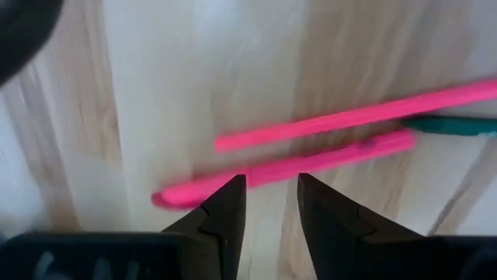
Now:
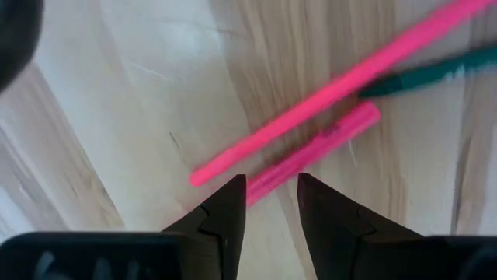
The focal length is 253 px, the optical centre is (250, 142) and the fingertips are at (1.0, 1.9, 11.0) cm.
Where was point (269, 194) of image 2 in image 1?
[281, 180]
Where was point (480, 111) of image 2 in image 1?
[485, 170]
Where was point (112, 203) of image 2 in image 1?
[119, 139]
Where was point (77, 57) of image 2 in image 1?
out of view
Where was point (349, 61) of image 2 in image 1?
[407, 90]
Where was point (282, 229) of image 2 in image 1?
[277, 214]
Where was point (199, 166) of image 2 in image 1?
[228, 133]
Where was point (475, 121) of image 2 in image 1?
[478, 176]
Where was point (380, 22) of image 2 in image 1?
[448, 70]
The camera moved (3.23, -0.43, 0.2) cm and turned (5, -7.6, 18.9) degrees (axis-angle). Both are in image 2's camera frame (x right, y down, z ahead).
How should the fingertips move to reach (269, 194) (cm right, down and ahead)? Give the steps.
Same point in image 1: (281, 180)
Lens distortion: small
With the camera's turn undone = (281, 180) rotated by (-5, 7.6, -18.9) degrees = (331, 186)
Shift in x = 331 − 269 = 62 px
Pixels from centre = 331 − 250 = 81 px
Depth = (focal length × move right − pixels from centre × move ahead) / shift = (253 × 3.23 − 81 × 0.2) / 62 = (817.19 − 16.2) / 62 = 800.99 / 62 = 12.9 cm
Right of the camera = (x − centre x) × depth / focal length = (269 − 250) × 12.9 / 253 = 1.0 cm
Down from the camera = (y − centre y) × depth / focal length = (194 − 142) × 12.9 / 253 = 2.7 cm
From the fingertips = (right, down, depth) − fingertips = (1.0, 2.7, 12.9) − (1.0, 1.9, 11.0) = (0.0, 0.8, 1.9) cm
Between the fingers? no
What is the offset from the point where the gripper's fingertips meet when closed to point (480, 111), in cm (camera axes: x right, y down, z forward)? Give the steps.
Same point in image 1: (485, 170)
Lens distortion: small
With the camera's turn undone = (485, 170) rotated by (-5, 7.6, -18.9) degrees = (556, 102)
Shift in x = 556 − 480 = 76 px
Pixels from centre = 556 − 250 = 306 px
Depth = (focal length × move right − pixels from centre × move ahead) / shift = (253 × 3.23 − 306 × 0.2) / 76 = (817.19 − 61.2) / 76 = 755.99 / 76 = 9.9 cm
Right of the camera ≈ 9.2 cm
Down from the camera ≈ -1.2 cm
From the fingertips = (right, down, depth) − fingertips = (9.2, -1.2, 9.9) − (1.0, 1.9, 11.0) = (8.2, -3.1, -1.1) cm
Between the fingers? no
